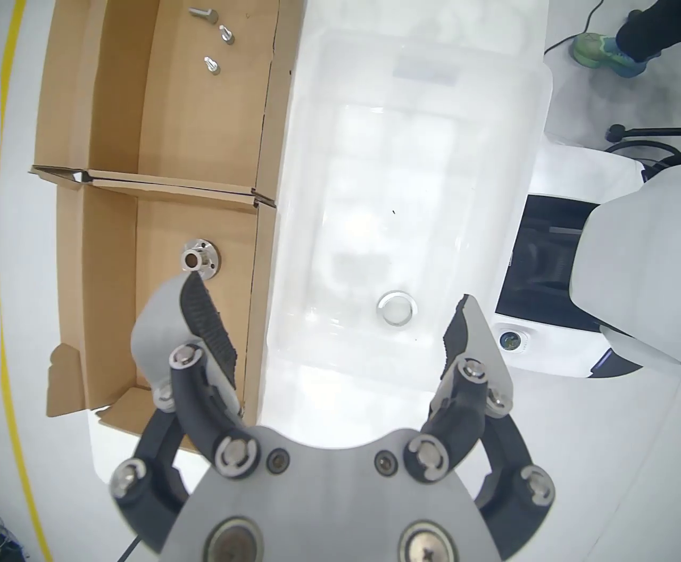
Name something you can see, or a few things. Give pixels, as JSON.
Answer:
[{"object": "ring", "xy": [398, 308]}]

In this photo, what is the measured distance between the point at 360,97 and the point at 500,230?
22.3 centimetres

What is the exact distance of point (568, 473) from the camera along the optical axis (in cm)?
100.3

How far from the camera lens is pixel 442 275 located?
0.31 m

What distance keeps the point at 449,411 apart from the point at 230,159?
1.176 ft

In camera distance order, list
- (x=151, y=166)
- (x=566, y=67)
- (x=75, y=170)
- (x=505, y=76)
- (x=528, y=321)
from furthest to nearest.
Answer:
(x=566, y=67) → (x=528, y=321) → (x=151, y=166) → (x=75, y=170) → (x=505, y=76)

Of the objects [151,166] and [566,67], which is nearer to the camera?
[151,166]

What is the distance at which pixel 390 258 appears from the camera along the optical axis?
0.32m

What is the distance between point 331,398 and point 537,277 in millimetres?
649

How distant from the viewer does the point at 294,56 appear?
0.29 m

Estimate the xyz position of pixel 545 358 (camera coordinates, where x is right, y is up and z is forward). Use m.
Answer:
(0.552, -0.193, 0.635)

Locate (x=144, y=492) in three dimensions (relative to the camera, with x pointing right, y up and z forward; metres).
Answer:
(-0.046, -0.051, 0.057)

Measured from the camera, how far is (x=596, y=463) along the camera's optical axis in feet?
3.24

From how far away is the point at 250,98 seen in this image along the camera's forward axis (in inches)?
12.11

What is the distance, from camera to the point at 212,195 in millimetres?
263

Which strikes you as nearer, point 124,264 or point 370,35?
point 370,35

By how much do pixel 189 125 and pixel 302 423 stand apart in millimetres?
436

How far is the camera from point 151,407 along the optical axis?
35.4 cm
